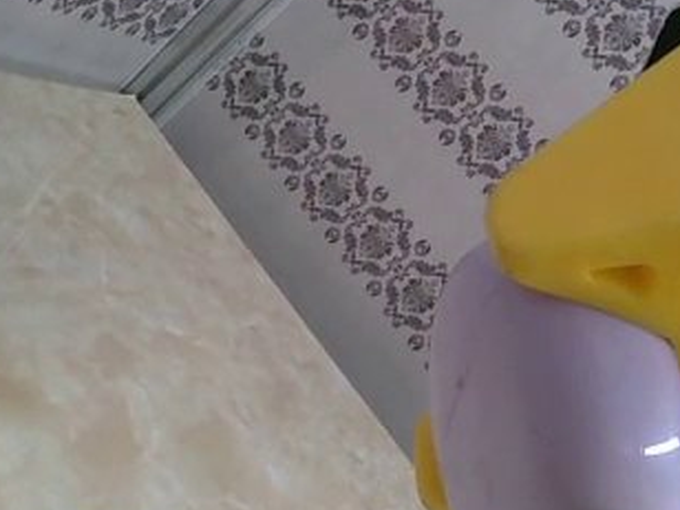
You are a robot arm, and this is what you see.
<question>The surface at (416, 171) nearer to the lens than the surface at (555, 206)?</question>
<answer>Nope</answer>
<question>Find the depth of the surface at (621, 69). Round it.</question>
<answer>Approximately 68cm</answer>
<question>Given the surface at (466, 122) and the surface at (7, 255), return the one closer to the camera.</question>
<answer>The surface at (7, 255)</answer>
